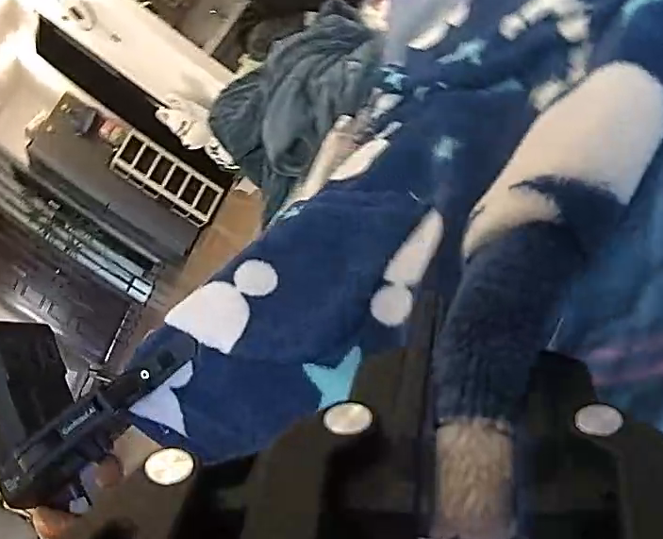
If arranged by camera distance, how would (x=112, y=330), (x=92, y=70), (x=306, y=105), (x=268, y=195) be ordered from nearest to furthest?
(x=306, y=105) → (x=268, y=195) → (x=92, y=70) → (x=112, y=330)

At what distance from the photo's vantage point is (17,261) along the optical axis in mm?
5286

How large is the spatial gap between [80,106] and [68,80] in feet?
0.776

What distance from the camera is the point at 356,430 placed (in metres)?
0.087

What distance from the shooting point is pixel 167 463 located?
8.1 centimetres

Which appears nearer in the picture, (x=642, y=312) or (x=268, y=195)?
(x=642, y=312)

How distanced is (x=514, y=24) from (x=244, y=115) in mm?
1183

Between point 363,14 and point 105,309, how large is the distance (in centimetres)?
492.2

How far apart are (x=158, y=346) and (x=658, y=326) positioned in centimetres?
28.5

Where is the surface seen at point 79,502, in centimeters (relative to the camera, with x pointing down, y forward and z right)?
(16.0, 34.3, -17.5)

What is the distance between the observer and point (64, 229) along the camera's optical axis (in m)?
5.248

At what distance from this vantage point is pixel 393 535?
0.078m

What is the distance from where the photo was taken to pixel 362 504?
0.078m

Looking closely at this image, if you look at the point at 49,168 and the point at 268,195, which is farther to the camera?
the point at 49,168

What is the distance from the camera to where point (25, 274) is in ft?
17.544

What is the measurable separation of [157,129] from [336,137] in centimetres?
362.1

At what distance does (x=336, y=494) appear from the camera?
0.259 ft

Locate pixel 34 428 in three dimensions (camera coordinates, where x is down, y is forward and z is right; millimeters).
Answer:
(108, 332, -196)

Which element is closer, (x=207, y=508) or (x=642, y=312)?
(x=207, y=508)

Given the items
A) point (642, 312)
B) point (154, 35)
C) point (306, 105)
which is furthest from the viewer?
point (154, 35)

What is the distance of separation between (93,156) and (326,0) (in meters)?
3.501

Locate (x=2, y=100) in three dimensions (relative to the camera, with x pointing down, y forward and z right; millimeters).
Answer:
(-1314, 4512, -3082)

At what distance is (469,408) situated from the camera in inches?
3.76
